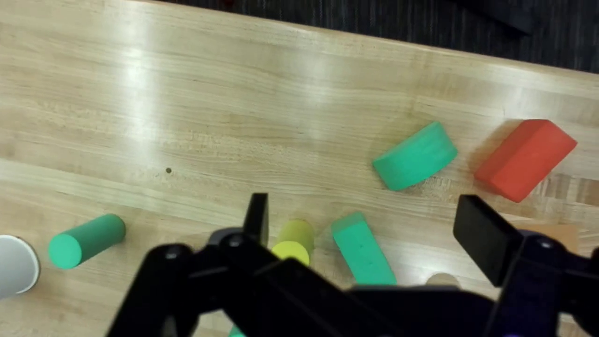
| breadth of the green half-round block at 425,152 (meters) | 0.04 |
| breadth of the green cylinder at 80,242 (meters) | 0.03 |
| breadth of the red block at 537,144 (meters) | 0.05 |
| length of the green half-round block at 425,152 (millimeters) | 77 |
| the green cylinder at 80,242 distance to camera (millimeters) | 344 |
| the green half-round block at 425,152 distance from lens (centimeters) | 33 |
